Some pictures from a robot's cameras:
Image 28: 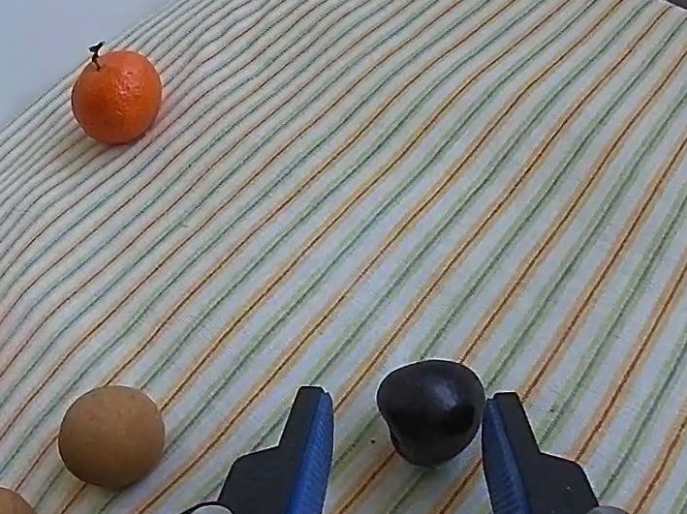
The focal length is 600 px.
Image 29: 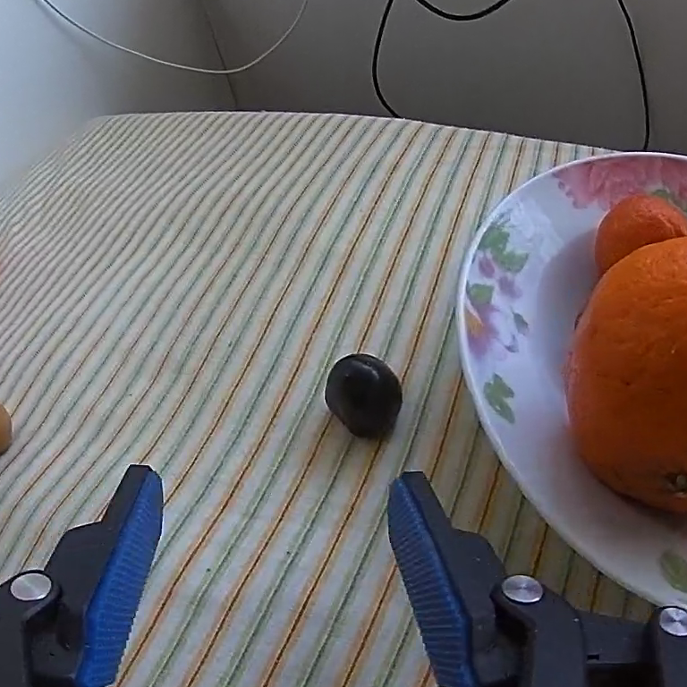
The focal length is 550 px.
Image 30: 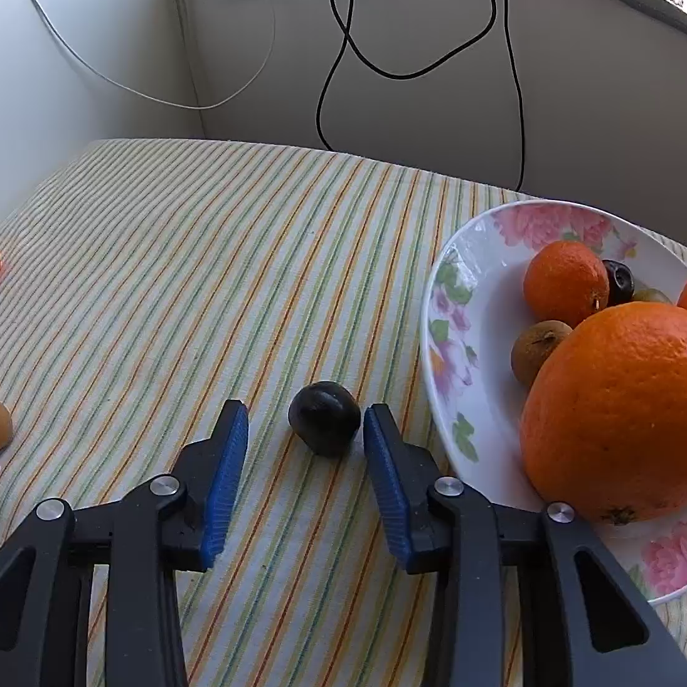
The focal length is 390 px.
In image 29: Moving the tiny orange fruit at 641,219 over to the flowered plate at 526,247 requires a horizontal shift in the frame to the left.
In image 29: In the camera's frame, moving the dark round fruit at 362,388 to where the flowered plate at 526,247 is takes 59 mm to the right, 46 mm up and 9 mm forward.
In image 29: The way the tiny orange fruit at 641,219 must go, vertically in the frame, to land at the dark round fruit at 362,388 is down.
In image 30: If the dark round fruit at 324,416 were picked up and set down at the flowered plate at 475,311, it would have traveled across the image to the right.
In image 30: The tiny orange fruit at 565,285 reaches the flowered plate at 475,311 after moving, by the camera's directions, 36 mm to the left, 10 mm down and 12 mm forward.
